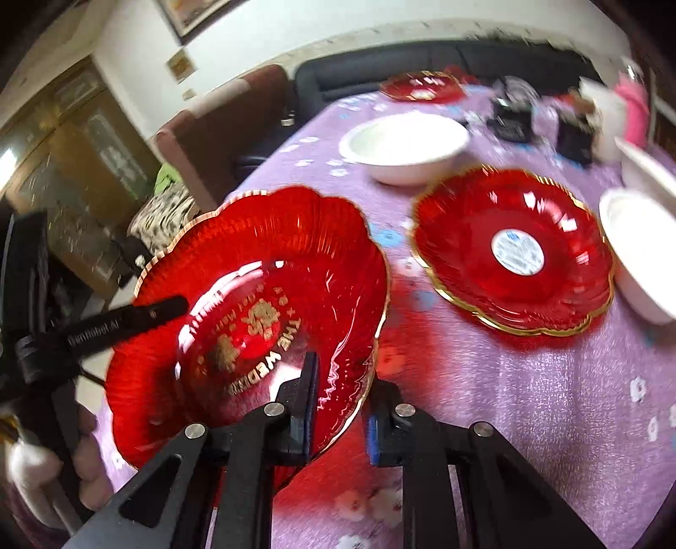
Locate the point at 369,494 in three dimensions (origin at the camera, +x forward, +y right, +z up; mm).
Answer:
(108, 19, -110)

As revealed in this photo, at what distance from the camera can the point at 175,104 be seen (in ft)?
5.376

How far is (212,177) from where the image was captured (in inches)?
42.47

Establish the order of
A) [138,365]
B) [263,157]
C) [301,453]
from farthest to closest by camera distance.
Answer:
[263,157] > [138,365] > [301,453]

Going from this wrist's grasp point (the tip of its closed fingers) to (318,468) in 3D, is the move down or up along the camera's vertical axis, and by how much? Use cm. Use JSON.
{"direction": "down", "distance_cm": 6.6}

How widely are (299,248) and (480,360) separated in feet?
0.467

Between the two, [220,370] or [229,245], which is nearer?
[220,370]

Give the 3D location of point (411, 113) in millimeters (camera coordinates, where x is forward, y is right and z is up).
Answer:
(350, 131, 302)

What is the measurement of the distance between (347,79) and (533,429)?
151.6 cm

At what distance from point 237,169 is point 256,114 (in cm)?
37.0

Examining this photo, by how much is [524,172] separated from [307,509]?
29.8 cm

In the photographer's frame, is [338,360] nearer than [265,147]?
Yes

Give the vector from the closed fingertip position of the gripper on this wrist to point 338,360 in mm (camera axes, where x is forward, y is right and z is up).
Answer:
(8, 1, -1)

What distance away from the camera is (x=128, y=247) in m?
1.723

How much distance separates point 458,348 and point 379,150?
23.2 cm

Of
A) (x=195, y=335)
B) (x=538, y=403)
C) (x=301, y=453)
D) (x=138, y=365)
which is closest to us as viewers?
(x=301, y=453)

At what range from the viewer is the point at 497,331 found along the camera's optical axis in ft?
0.446

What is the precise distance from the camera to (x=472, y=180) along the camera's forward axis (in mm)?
186

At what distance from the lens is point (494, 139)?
0.247 meters

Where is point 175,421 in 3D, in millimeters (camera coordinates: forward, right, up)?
(136, -109, -89)

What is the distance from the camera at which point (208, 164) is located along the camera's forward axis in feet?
3.380

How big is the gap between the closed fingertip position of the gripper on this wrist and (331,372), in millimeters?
9

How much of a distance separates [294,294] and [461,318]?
4.36 inches

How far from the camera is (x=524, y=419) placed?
0.332 feet

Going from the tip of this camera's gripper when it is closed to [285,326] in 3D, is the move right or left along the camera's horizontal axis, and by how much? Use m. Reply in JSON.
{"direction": "left", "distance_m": 0.032}

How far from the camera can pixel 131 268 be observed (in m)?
1.796

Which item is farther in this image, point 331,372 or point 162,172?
point 162,172
